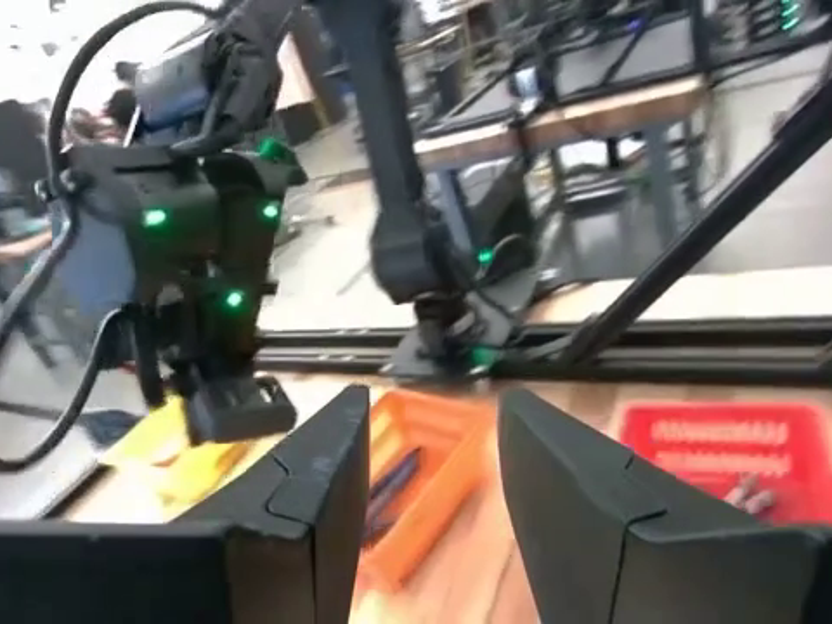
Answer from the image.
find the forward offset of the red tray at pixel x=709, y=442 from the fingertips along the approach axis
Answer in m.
0.226
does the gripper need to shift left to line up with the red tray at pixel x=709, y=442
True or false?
False.
